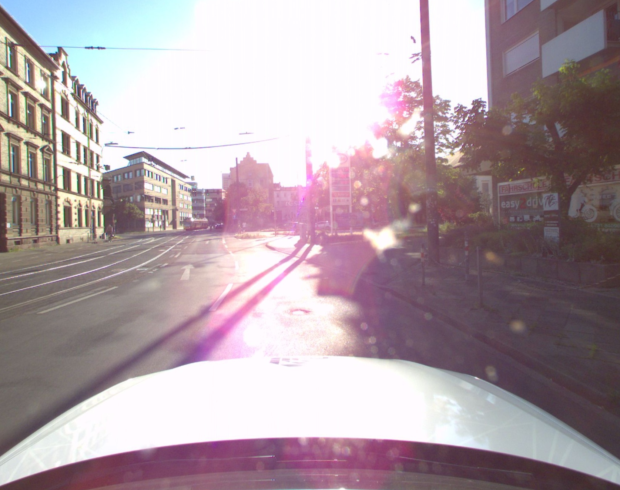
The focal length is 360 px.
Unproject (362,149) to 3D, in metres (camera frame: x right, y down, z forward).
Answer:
(4.82, -8.88, 33.20)

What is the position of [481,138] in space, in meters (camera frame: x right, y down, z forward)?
(5.19, -3.22, 10.97)

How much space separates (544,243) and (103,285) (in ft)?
36.8

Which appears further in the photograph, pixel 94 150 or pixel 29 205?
pixel 94 150

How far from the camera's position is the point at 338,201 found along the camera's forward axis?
29571mm

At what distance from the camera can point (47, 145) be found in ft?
96.5

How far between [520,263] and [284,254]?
12586mm

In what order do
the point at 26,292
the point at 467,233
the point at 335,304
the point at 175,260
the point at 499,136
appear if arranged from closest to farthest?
the point at 335,304 < the point at 26,292 < the point at 499,136 < the point at 467,233 < the point at 175,260

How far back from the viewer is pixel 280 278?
412 inches

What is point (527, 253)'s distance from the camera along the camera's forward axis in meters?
8.96

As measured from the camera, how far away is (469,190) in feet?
233

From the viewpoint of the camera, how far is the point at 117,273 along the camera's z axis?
39.9 feet

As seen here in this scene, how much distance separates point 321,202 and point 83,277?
64.0 m

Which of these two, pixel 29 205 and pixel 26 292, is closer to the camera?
pixel 26 292

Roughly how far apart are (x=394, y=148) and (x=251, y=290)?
27322 millimetres

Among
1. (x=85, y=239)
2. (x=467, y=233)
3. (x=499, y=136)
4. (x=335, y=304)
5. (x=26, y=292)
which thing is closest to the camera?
(x=335, y=304)

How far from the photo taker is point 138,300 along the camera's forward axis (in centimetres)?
753

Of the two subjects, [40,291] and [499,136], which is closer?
[40,291]

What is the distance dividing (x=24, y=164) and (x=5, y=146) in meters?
2.69

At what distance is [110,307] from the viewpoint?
6838mm

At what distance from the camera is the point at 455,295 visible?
6.96 m

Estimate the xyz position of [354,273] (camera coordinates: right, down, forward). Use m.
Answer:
(1.34, 0.84, 11.22)

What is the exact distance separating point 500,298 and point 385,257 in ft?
24.9
